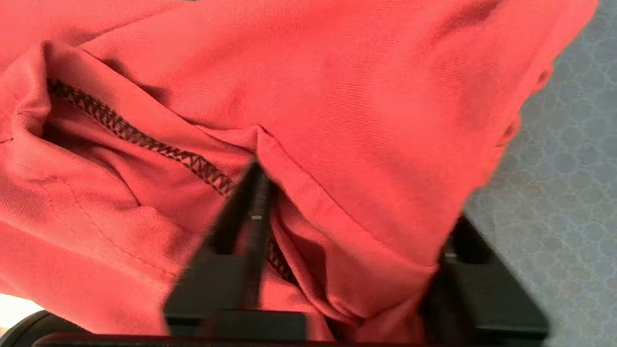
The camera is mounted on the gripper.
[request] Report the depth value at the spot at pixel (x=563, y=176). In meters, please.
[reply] ~0.107 m
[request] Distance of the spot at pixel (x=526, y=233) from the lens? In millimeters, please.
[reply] ~116 mm
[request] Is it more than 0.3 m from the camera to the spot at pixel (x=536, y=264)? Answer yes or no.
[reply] No
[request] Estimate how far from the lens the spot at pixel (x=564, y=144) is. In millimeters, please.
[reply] ~104 mm
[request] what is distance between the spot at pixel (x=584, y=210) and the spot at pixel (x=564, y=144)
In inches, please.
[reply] ~1.0 in
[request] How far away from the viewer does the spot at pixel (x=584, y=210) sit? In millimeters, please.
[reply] ~108 mm
